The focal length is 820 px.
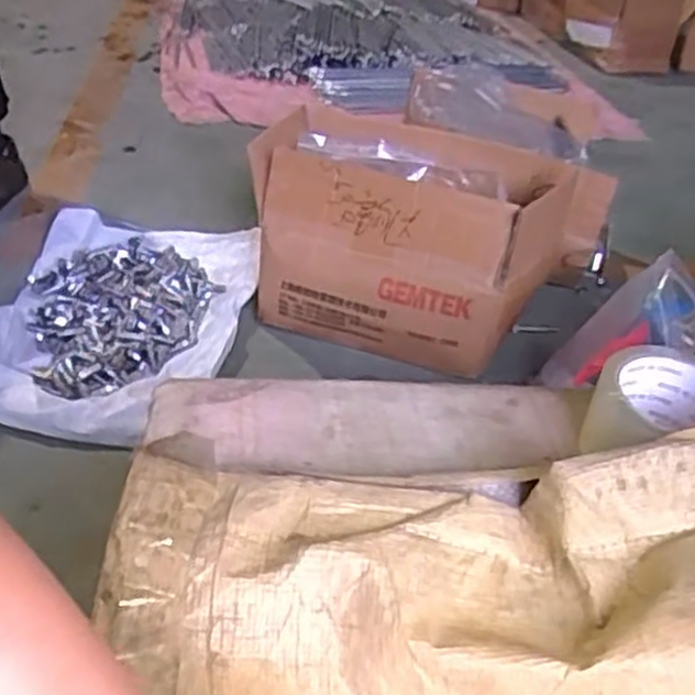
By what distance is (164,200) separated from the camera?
165.0 centimetres

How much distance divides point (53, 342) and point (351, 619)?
33.17 inches

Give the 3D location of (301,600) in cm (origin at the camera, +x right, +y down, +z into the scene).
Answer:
(-2.3, 12.8, 41.8)

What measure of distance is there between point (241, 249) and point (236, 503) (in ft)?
3.090

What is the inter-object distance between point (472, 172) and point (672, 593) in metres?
0.930

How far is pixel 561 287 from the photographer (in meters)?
1.437

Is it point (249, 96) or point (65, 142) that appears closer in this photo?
point (65, 142)

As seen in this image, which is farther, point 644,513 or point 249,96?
point 249,96

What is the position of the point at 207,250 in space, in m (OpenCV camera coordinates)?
(-0.237, -0.165, 1.386)

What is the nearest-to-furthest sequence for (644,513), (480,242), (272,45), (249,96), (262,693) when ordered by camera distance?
1. (262,693)
2. (644,513)
3. (480,242)
4. (249,96)
5. (272,45)

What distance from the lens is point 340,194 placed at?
109.2 cm

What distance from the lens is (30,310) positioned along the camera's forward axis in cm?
117.7

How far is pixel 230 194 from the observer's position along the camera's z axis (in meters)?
1.626

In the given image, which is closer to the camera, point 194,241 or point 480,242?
point 480,242

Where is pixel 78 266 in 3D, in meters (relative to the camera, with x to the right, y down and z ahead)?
(-0.418, -0.126, 1.279)

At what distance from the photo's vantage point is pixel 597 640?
401mm

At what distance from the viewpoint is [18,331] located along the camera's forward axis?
45.51 inches

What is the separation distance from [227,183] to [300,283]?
571 mm

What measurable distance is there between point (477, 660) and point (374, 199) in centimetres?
77.3

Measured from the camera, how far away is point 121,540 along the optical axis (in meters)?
0.447

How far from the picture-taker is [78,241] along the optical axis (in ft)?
4.507

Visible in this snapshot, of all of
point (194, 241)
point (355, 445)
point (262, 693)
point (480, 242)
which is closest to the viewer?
point (262, 693)

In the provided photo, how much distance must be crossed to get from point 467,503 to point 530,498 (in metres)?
0.042
